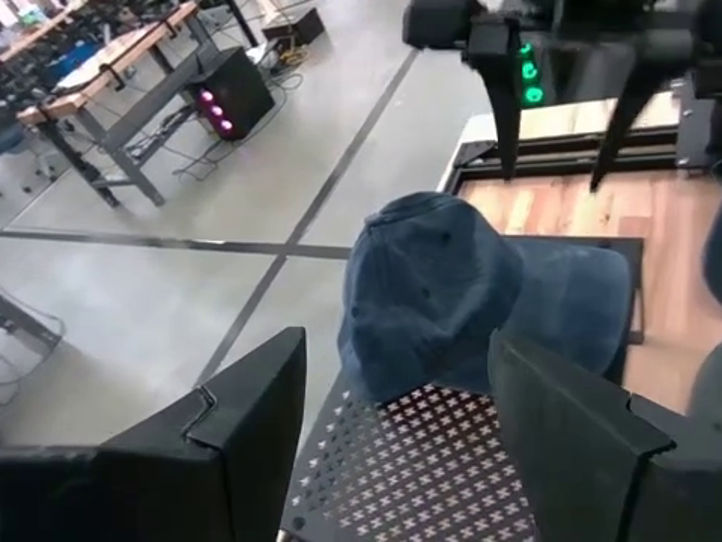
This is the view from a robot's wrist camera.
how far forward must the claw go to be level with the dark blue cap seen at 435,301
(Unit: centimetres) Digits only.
26.5
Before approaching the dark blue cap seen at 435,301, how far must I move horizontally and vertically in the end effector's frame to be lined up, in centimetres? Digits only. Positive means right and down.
(+5.2, +9.9)
